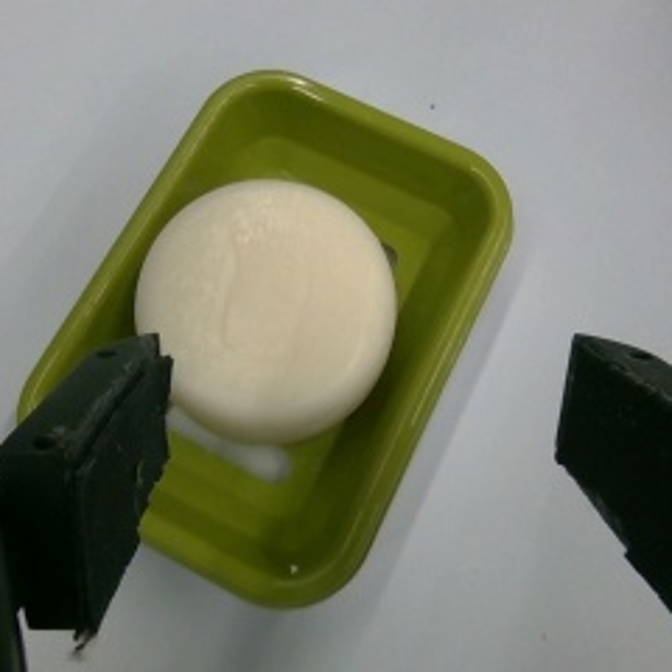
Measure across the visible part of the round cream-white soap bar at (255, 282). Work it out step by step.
Actual size: about 6.5 cm
Opposite edges: (210, 192), (328, 427)
Size in pixels = sqrt((328 - 210)^2 + (427 - 192)^2) = 263 px
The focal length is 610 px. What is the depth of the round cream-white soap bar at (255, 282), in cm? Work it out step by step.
Depth = focal length * actual size / size in pixels = 610 * 6.5 / 263 = 15.1 cm
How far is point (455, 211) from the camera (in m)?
0.179
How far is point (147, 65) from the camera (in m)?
0.218
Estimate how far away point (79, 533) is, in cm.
6.6
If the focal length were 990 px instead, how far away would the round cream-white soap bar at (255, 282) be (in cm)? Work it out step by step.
Depth = focal length * actual size / size in pixels = 990 * 6.5 / 263 = 24.5 cm
